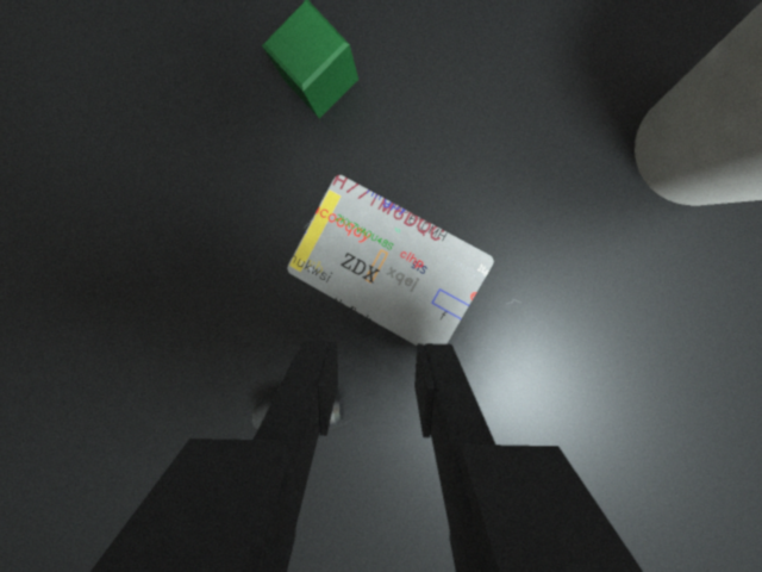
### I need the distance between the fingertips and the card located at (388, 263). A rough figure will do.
approximately 5 cm

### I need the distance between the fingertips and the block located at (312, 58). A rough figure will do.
approximately 13 cm

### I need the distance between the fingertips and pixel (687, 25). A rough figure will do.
approximately 20 cm

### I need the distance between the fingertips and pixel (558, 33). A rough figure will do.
approximately 17 cm

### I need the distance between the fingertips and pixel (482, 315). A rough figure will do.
approximately 6 cm

